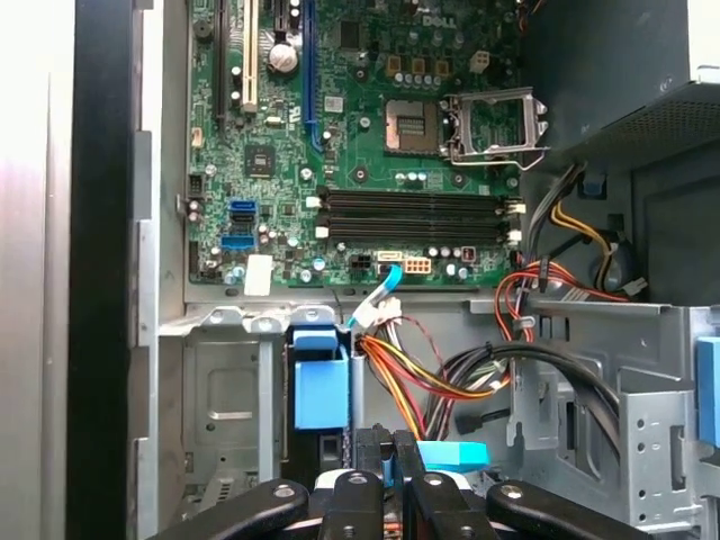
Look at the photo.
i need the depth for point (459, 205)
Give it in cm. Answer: 33 centimetres
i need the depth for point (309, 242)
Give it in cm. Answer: 31 centimetres
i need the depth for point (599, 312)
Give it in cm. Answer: 26 centimetres
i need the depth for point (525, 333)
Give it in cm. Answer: 32 centimetres
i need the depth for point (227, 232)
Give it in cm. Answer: 30 centimetres
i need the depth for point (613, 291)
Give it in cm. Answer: 35 centimetres
